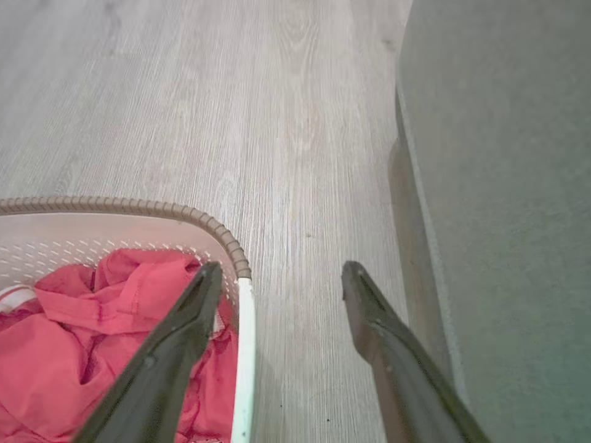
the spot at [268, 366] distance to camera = 0.322m
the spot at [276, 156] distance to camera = 0.450m
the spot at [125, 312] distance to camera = 0.249m
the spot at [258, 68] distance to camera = 0.541m
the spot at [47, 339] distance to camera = 0.257m
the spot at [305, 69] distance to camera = 0.541m
